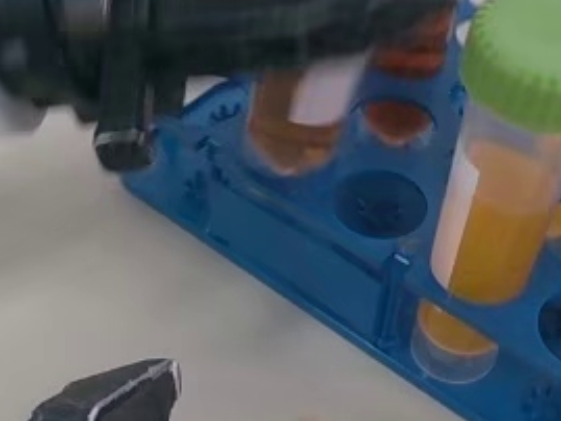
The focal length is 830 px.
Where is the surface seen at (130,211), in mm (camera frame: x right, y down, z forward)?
(-52, 1, 298)

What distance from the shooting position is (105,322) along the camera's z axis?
26.3 centimetres

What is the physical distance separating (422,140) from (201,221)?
8.0cm

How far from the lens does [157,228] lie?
0.29 meters

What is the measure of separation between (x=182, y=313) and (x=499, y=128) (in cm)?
12.8

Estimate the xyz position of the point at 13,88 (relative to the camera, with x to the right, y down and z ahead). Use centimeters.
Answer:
(-6.4, -2.9, 20.7)

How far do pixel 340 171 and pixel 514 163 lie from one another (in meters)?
0.07

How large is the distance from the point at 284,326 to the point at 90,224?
79 millimetres

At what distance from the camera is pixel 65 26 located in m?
0.20

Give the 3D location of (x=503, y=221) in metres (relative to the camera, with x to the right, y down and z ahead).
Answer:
(0.056, 0.003, 0.202)

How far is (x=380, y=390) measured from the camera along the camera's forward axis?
0.817 ft

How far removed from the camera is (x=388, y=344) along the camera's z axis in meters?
0.25

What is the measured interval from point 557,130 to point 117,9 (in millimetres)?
102

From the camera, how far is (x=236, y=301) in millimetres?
272

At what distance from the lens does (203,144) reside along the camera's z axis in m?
0.26

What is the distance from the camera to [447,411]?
245 mm

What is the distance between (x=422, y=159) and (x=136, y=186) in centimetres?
10.4

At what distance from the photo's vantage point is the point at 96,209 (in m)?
0.30
